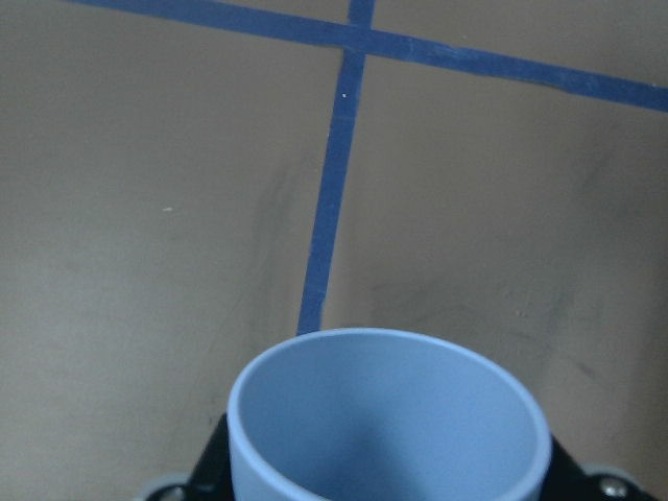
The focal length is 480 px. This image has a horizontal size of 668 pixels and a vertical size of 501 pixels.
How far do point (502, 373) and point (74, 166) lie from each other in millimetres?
184

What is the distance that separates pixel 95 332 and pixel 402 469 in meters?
0.139

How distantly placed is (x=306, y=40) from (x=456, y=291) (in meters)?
0.123

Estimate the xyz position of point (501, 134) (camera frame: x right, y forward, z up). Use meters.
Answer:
(0.070, 0.205, 0.050)

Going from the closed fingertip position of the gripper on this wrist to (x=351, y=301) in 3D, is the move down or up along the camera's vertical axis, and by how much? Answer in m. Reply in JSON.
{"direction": "up", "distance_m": 0.036}

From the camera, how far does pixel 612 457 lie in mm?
231

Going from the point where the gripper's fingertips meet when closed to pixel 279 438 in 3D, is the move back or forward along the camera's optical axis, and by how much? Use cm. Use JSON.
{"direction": "back", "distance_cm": 2.2}

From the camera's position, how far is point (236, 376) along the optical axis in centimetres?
21.3

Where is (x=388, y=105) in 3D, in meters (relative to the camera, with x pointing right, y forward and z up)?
(0.022, 0.201, 0.061)

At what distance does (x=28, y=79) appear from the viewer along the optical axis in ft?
0.624

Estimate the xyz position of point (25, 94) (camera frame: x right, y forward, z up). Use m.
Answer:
(-0.123, 0.191, 0.062)

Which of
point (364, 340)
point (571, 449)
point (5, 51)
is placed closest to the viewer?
point (364, 340)

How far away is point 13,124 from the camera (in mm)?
192

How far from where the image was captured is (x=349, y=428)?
157 millimetres

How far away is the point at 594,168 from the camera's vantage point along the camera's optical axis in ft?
0.689

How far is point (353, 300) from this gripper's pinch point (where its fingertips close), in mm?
63

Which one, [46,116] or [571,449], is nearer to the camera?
[46,116]

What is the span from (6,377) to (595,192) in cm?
26.7

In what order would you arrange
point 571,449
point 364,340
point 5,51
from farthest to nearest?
point 571,449
point 5,51
point 364,340

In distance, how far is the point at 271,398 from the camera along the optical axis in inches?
5.65

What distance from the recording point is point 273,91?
197 mm

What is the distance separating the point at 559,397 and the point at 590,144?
0.378 ft

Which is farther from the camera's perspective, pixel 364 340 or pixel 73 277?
pixel 73 277

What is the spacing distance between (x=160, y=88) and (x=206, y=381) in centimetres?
12.5

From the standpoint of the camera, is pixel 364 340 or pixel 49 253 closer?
pixel 364 340

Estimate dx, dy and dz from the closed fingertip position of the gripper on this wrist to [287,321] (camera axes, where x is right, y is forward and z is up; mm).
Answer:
(-33, 51, 27)

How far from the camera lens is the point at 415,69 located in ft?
0.654
